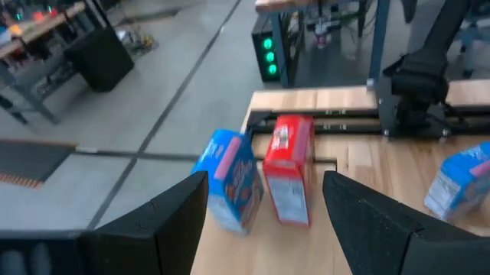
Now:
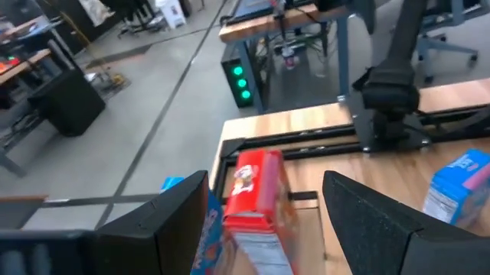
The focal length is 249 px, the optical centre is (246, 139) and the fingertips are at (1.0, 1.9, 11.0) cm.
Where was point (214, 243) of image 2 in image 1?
[248, 187]
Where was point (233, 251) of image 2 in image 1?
[259, 199]
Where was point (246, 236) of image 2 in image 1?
[278, 180]
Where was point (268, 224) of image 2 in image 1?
[298, 171]
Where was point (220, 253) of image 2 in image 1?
[250, 196]
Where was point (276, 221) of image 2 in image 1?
[303, 172]
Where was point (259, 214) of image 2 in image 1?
[292, 162]
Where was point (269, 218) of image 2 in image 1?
[299, 167]
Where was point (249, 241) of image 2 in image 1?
[280, 184]
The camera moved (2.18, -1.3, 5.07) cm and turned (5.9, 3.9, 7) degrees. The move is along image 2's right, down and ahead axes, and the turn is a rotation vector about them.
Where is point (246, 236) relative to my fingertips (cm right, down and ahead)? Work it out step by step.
Match in image 1: (278, 180)
Lens distortion: small
Corrected for the turn = (278, 180) rotated by (-5.9, -3.9, -7) degrees = (268, 203)
Disparity in y = 203 − 236 = -33 px
Pixels from centre = 203 − 139 = 64 px
Depth = (focal length × move down − pixels from centre × move ahead) / disparity = (249 × (-1.3) − 64 × 5.07) / (-33) = (-323.7 − 324.48) / (-33) = -648.18 / (-33) = 19.6 cm
Right of the camera = (x − centre x) × depth / focal length = (246 − 246) × 19.6 / 249 = 0.0 cm
Down from the camera = (y − centre y) × depth / focal length = (236 − 139) × 19.6 / 249 = 7.6 cm
Offset = (right, down, depth) − fingertips = (0.0, 7.6, 19.6) − (1.0, 1.9, 11.0) = (-1.0, 5.7, 8.6) cm
Is that point where the fingertips would close? no
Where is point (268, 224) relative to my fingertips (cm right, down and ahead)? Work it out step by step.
Match in image 1: (298, 171)
Lens distortion: small
Corrected for the turn = (298, 171) rotated by (-5.9, -3.9, -7) degrees = (286, 191)
Disparity in y = 191 − 224 = -33 px
Pixels from centre = 191 − 139 = 52 px
Depth = (focal length × move down − pixels from centre × move ahead) / disparity = (249 × (-1.3) − 52 × 5.07) / (-33) = (-323.7 − 263.64) / (-33) = -587.34 / (-33) = 17.8 cm
Right of the camera = (x − centre x) × depth / focal length = (268 − 246) × 17.8 / 249 = 1.6 cm
Down from the camera = (y − centre y) × depth / focal length = (224 − 139) × 17.8 / 249 = 6.1 cm
Offset = (right, down, depth) − fingertips = (1.6, 6.1, 17.8) − (1.0, 1.9, 11.0) = (0.6, 4.2, 6.8) cm
Is that point where the fingertips would close? no
